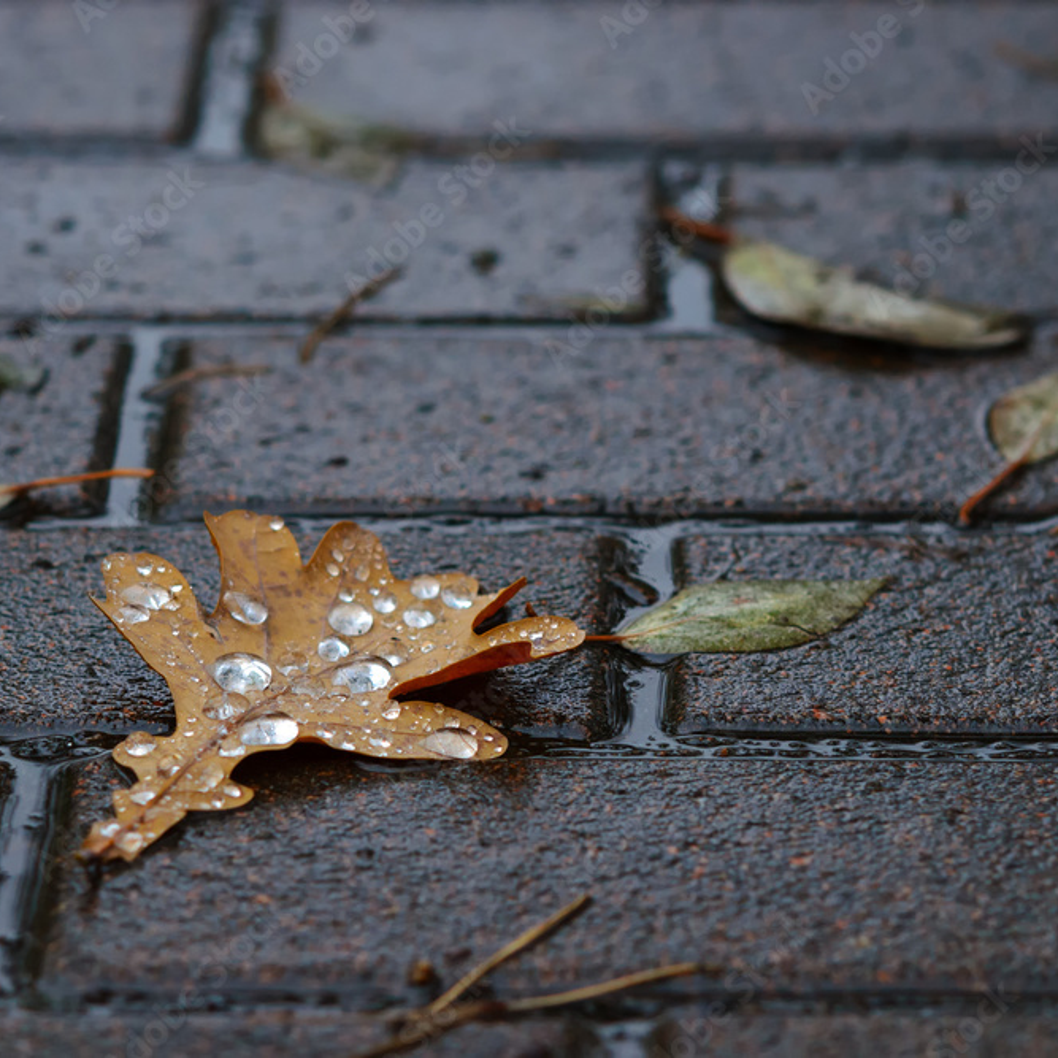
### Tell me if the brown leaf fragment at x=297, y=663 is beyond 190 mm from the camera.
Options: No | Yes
Yes

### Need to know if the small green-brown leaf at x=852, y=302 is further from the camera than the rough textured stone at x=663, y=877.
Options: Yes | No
Yes

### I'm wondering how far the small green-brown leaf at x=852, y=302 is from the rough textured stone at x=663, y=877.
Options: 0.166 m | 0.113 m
0.166 m

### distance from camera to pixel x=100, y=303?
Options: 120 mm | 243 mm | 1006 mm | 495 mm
495 mm

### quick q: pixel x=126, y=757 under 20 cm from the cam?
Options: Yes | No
No

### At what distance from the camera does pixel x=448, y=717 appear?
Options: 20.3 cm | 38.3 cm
38.3 cm

